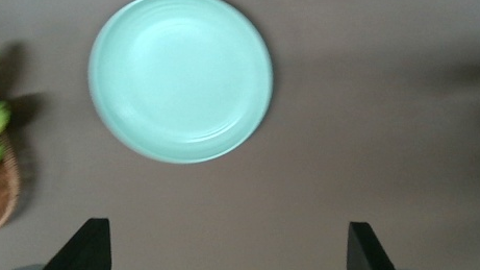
Query: If I want the fingers aimed exactly at the plate at <181, 69>, how do I shift them without going forward?
Result: 0.075 meters left, 0.062 meters up
Query: how far do I still have to push forward to be even with the plate at <181, 69>
Result: 0.310 meters
